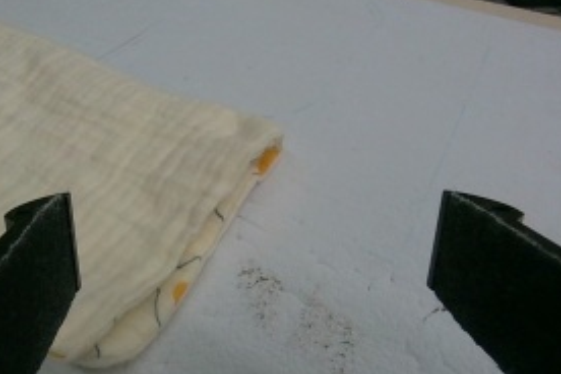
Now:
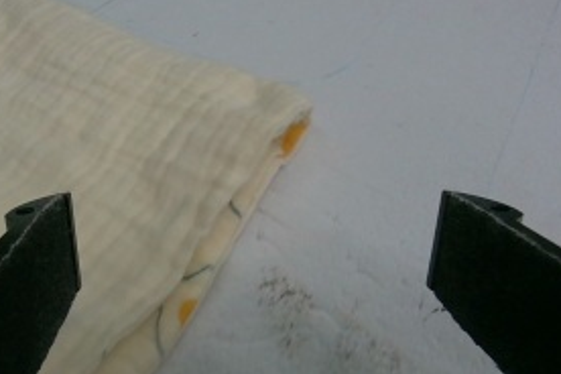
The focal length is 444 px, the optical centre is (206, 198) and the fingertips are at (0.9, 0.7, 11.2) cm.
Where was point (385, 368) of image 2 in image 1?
[339, 335]
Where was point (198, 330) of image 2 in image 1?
[188, 307]
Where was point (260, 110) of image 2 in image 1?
[241, 138]
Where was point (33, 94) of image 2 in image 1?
[51, 125]
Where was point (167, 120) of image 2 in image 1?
[165, 146]
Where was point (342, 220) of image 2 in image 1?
[307, 223]
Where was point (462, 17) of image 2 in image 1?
[409, 65]
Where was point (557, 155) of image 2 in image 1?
[482, 173]
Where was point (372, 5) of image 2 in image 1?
[335, 55]
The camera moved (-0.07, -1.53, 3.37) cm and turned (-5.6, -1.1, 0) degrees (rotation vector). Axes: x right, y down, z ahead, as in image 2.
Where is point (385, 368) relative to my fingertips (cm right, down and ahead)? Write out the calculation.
In image 1: (339, 335)
Lens distortion: small
With the camera's turn undone = (339, 335) rotated by (5.6, 1.1, 0) degrees = (345, 289)
Parallax in y = 289 − 368 = -79 px
Pixels from centre = 289 − 198 = 91 px
Depth = (focal length × move down − pixels from centre × move ahead) / parallax = (444 × (-1.53) − 91 × 3.37) / (-79) = (-679.32 − 306.67) / (-79) = -985.99 / (-79) = 12.5 cm
Right of the camera = (x − centre x) × depth / focal length = (385 − 206) × 12.5 / 444 = 5.0 cm
Down from the camera = (y − centre y) × depth / focal length = (368 − 198) × 12.5 / 444 = 4.8 cm
Offset = (right, down, depth) − fingertips = (5.0, 4.8, 12.5) − (0.9, 0.7, 11.2) = (4.1, 4.1, 1.3) cm
Between the fingers? no
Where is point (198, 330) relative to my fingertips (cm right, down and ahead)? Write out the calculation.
In image 1: (188, 307)
Lens distortion: small
With the camera's turn undone = (188, 307) rotated by (5.6, 1.1, 0) degrees = (197, 262)
Parallax in y = 262 − 330 = -68 px
Pixels from centre = 262 − 198 = 64 px
Depth = (focal length × move down − pixels from centre × move ahead) / parallax = (444 × (-1.53) − 64 × 3.37) / (-68) = (-679.32 − 215.68) / (-68) = -895 / (-68) = 13.2 cm
Right of the camera = (x − centre x) × depth / focal length = (198 − 206) × 13.2 / 444 = -0.2 cm
Down from the camera = (y − centre y) × depth / focal length = (330 − 198) × 13.2 / 444 = 3.9 cm
Offset = (right, down, depth) − fingertips = (-0.2, 3.9, 13.2) − (0.9, 0.7, 11.2) = (-1.1, 3.2, 2.0) cm
Between the fingers? no
